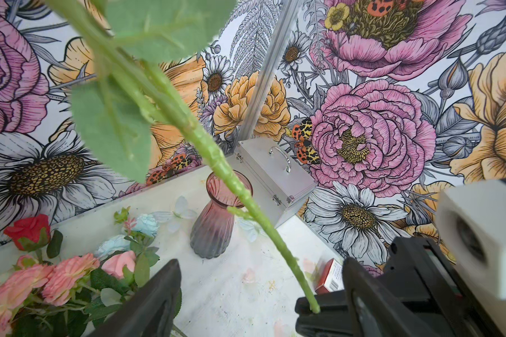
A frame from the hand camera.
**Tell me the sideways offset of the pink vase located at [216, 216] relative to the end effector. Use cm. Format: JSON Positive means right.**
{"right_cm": -10.1}

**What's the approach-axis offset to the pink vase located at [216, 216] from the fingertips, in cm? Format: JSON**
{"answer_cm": 25.0}

